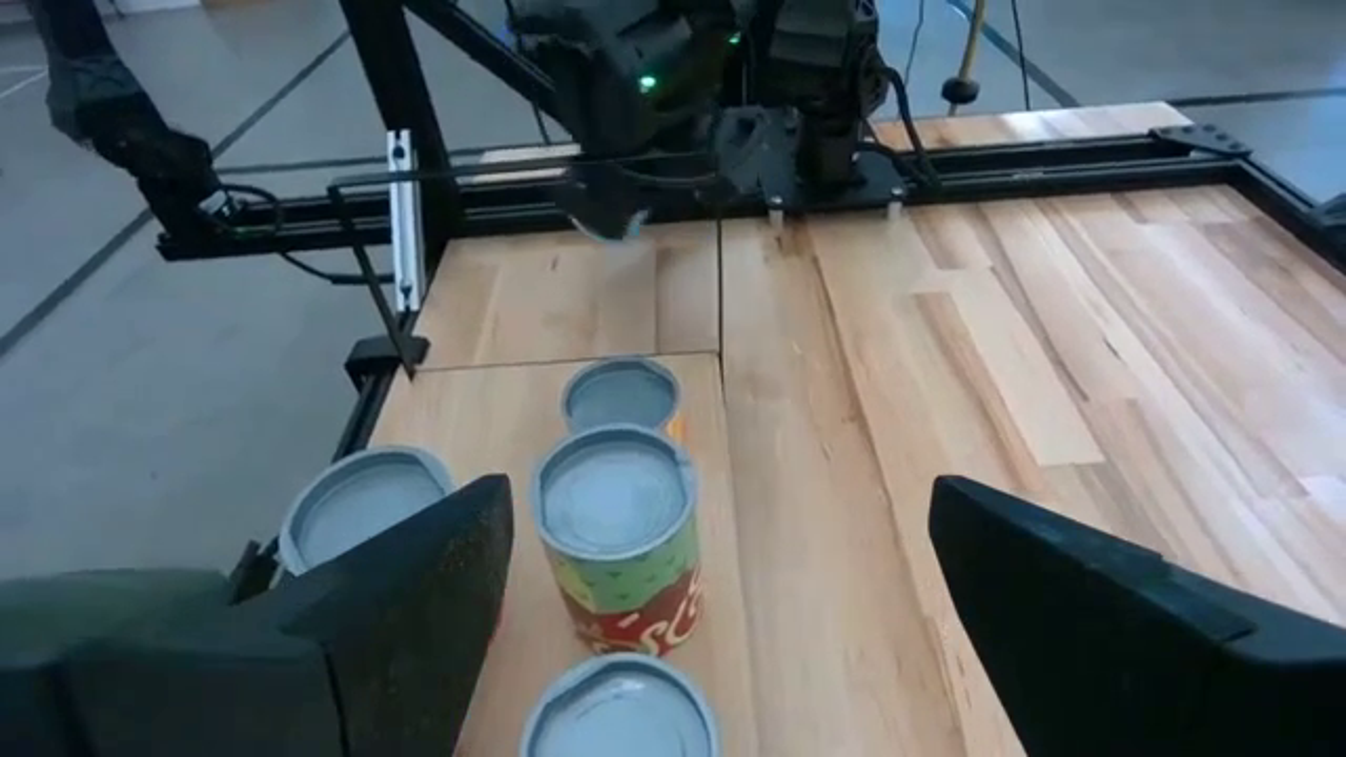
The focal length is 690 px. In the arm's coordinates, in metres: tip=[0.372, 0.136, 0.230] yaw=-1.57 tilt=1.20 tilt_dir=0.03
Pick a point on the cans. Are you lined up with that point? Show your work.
Cans: at (617, 535)
Going straight down, the gripper lands: below the image
Gap right in the image ≈ -0.040 m
Gap up in the image ≈ 0.084 m
Image right, in the arm's axes = (cos(yaw), sin(yaw)) = (cos(-1.57), sin(-1.57)) = (0.001, -1.000)
Image up, in the arm's axes = (-sin(yaw), cos(yaw)) = (1.000, 0.001)
Move = gap right × image right + gap up × image up = -0.040 × (0.001, -1.000) + 0.084 × (1.000, 0.001) = (0.084, 0.040) m
New position = tip + move = (0.372, 0.136) + (0.084, 0.040) = (0.456, 0.176) m
Length of the move = √(0.084² + 0.040²) = 0.093 m
Lined up (within 0.02 m)? 0.093 ≥ 0.02, so no
